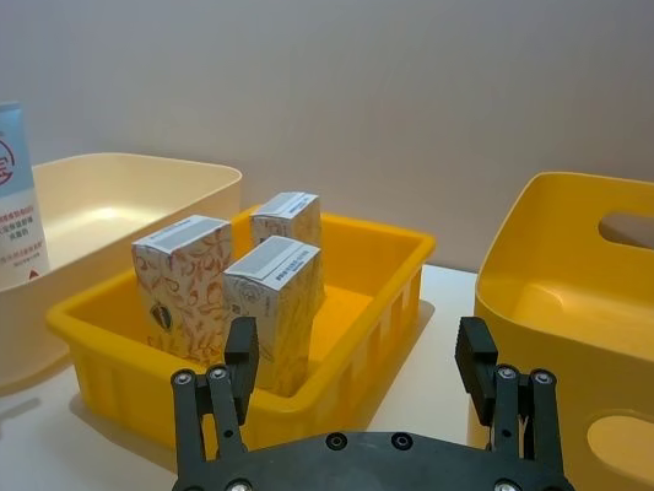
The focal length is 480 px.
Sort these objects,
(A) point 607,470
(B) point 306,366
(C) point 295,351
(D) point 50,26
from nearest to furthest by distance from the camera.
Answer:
(A) point 607,470 → (C) point 295,351 → (B) point 306,366 → (D) point 50,26

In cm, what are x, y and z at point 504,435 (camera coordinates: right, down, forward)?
(5.0, 5.3, 13.5)

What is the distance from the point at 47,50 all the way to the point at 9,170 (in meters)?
0.27

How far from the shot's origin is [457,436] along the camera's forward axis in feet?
1.00

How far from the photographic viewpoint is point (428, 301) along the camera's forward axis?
450 millimetres

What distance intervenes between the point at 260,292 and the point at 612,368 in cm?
16.6

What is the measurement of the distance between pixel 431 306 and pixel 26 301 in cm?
31.9

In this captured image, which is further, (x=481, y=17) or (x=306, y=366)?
(x=481, y=17)

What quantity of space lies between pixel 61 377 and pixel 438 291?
325mm

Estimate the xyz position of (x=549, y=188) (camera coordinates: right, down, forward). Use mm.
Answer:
(201, -52, 432)

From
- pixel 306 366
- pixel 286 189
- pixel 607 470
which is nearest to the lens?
pixel 607 470

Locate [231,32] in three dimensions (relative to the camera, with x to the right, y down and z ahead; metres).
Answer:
(-0.103, -0.231, 0.516)

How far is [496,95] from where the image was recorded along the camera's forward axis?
439 millimetres

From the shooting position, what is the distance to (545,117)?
1.412 ft

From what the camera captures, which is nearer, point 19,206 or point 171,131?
point 19,206

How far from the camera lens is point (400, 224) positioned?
52.6 centimetres

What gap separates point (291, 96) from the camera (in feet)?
1.70

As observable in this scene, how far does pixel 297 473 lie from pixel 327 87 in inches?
17.44

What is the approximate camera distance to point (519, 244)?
1.399ft

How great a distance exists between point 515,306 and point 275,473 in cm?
38.5

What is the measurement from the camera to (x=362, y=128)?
50.1 cm

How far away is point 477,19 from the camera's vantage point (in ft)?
1.38

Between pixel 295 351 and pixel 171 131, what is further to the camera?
pixel 171 131
